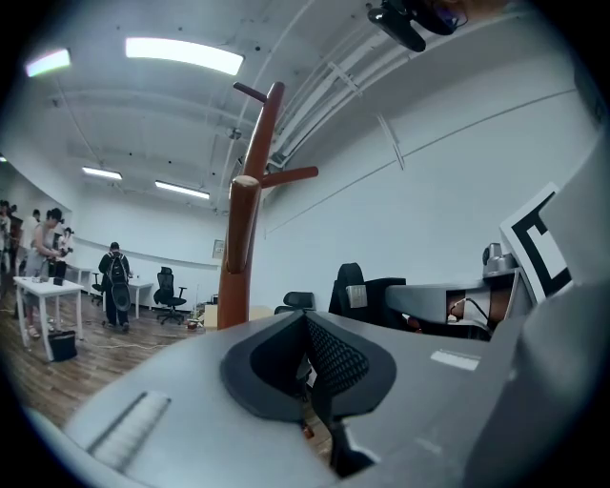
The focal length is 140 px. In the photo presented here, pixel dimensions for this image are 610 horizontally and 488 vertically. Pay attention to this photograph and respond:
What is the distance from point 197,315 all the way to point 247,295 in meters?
4.248

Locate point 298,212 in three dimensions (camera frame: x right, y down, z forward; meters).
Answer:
(-0.096, -0.427, 2.035)

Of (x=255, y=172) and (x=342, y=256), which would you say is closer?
(x=255, y=172)

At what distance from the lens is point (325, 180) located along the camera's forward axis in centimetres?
165.6

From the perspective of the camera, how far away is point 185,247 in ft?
11.177

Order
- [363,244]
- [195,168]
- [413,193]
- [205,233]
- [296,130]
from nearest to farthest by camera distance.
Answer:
[413,193]
[363,244]
[296,130]
[195,168]
[205,233]

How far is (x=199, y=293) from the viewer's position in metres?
3.481

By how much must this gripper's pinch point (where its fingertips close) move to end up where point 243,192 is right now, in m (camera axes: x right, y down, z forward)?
(-0.042, -0.081, -0.037)

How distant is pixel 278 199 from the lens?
277.6 cm

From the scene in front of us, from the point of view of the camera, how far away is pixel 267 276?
8.355ft

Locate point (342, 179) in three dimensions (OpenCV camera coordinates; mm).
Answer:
(393, -657, 1423)

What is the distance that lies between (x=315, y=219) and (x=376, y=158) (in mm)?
924

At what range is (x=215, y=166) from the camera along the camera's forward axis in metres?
2.651

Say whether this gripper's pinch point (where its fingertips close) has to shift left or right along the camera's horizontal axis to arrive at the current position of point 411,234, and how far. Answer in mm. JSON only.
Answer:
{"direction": "right", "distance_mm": 681}

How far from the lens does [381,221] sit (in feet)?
3.301

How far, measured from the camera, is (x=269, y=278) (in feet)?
8.100

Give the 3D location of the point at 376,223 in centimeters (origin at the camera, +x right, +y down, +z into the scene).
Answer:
(54.6, -14.1, 104.3)

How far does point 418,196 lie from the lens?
789 millimetres

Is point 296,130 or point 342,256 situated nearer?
point 342,256

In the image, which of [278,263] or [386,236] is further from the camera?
[278,263]

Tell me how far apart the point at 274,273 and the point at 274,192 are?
1772mm

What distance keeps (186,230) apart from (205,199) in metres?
1.065

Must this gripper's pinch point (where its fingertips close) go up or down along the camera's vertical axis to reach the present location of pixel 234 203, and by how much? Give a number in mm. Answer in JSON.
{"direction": "up", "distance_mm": 76}

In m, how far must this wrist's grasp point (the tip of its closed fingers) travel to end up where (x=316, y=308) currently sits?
1.434

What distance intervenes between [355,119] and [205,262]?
474.8 centimetres

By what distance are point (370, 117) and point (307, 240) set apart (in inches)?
62.76

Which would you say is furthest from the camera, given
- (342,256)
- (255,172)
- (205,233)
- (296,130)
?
(205,233)
